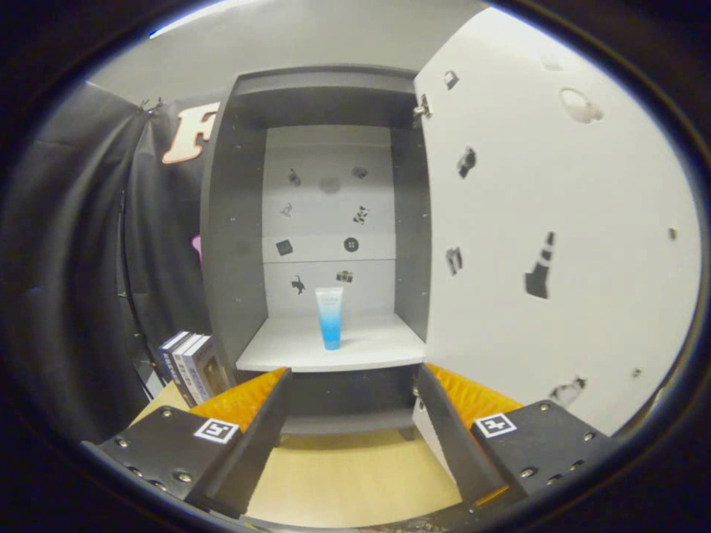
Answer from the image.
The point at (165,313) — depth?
about 0.666 m
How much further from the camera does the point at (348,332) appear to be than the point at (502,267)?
about 0.296 m
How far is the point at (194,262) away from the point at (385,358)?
about 0.696 m
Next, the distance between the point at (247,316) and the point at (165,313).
about 0.524 m
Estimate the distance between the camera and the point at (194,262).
about 0.690 m
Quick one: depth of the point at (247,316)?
about 0.447 m
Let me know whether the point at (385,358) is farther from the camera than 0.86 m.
no
